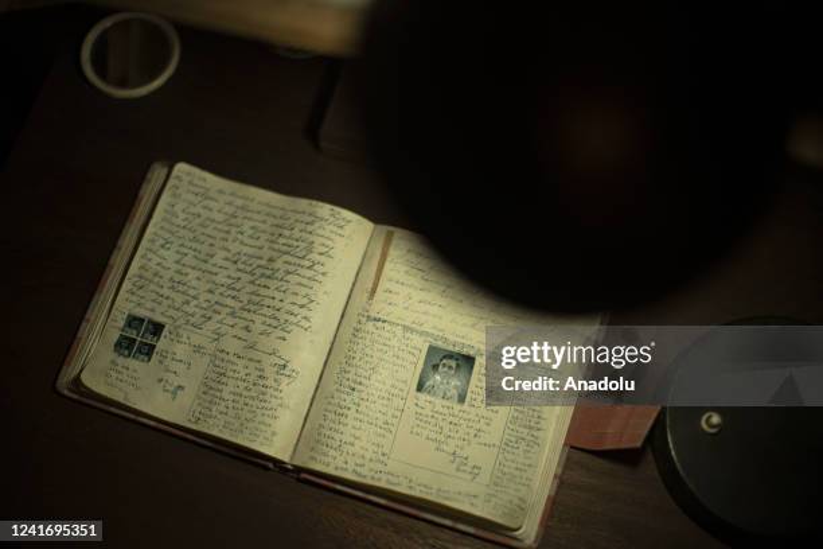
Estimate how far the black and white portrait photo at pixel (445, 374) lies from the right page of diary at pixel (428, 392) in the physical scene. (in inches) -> The distance is about 0.7 inches.
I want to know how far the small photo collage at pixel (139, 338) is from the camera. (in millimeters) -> The camera is 793 millimeters from the small photo collage at pixel (139, 338).
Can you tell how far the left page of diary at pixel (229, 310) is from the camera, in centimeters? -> Around 79.6 centimeters.
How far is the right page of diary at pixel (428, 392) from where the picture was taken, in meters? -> Its depth is about 0.781 meters.
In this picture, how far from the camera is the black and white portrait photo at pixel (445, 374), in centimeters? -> It's roughly 78.4 centimeters from the lens.
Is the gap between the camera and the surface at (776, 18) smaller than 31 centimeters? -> No
